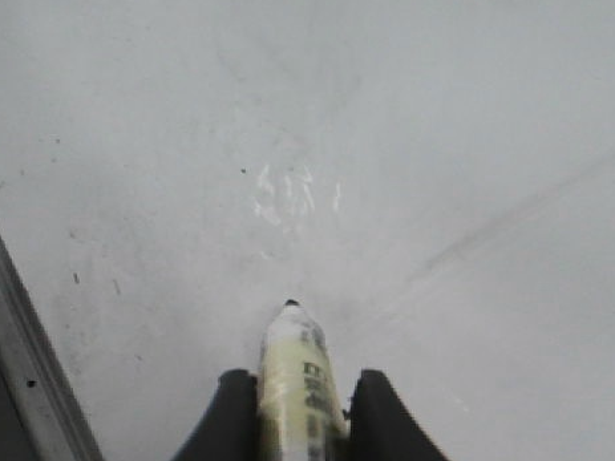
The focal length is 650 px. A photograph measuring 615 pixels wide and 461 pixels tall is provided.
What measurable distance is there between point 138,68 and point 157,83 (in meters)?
0.012

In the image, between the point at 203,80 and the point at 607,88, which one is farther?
the point at 203,80

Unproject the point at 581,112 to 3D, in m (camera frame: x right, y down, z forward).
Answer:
(0.076, -0.033, 0.183)

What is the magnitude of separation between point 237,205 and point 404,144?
0.196ft

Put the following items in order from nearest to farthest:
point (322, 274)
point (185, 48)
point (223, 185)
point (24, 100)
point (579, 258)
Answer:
point (579, 258), point (322, 274), point (223, 185), point (185, 48), point (24, 100)

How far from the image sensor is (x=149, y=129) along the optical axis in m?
0.244

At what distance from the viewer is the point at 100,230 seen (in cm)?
24.1

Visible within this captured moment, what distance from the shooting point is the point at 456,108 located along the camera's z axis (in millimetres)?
198

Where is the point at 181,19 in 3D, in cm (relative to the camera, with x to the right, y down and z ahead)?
(-4.8, -8.1, 25.2)

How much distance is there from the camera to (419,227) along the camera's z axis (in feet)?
0.634

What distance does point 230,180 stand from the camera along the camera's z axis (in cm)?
22.4

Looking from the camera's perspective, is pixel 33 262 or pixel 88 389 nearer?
pixel 88 389

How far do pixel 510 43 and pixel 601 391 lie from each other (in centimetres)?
10.3

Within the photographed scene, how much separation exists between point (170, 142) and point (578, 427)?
162mm

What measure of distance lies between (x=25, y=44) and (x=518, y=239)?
22.3 centimetres

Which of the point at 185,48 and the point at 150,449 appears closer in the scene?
the point at 150,449

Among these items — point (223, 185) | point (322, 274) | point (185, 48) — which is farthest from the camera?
point (185, 48)

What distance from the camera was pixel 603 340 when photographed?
0.546 ft

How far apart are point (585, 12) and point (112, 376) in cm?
18.8

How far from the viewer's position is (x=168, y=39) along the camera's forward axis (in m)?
0.252

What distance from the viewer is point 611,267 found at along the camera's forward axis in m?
0.170

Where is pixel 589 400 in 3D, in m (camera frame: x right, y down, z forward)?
(0.071, 0.043, 0.164)

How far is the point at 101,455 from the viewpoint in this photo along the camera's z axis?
21.7cm
